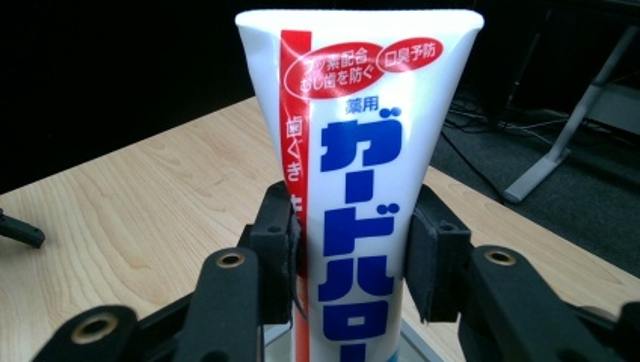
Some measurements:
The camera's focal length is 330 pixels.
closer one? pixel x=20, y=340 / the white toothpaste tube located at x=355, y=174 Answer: the white toothpaste tube located at x=355, y=174
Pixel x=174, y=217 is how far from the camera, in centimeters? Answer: 36.9 centimeters
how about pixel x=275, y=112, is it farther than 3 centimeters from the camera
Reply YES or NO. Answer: YES
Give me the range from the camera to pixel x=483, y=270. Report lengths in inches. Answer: 2.5 inches
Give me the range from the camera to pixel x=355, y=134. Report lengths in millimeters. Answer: 74 millimeters
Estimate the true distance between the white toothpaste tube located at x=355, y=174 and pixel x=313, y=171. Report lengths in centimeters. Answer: 1.0 centimeters
